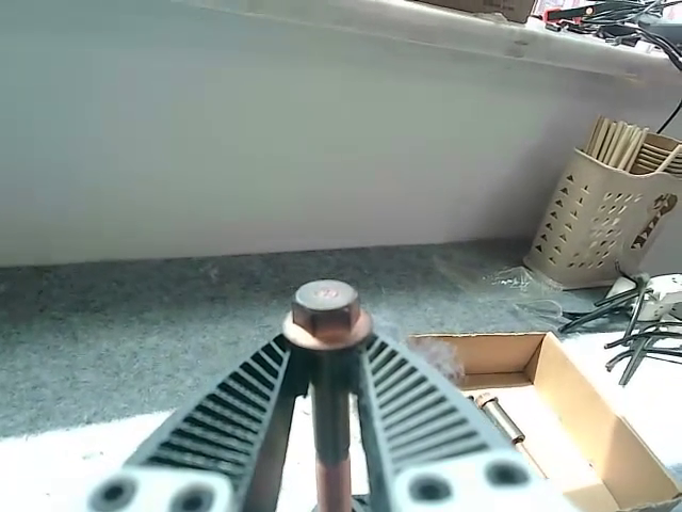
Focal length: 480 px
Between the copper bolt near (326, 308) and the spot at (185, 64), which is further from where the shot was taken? The spot at (185, 64).
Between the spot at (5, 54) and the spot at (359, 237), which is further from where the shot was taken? The spot at (359, 237).
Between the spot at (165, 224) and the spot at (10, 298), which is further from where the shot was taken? The spot at (165, 224).
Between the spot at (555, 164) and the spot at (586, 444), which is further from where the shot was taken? The spot at (555, 164).
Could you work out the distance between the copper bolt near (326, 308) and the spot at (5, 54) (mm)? About 379 mm.
